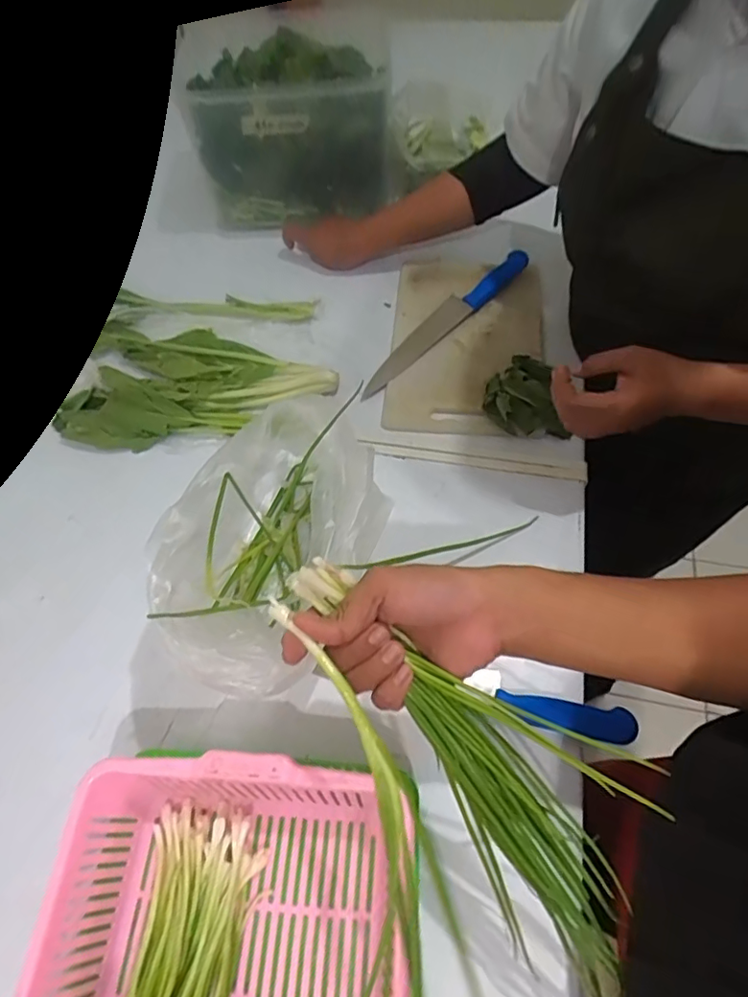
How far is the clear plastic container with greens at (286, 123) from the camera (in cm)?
81.8
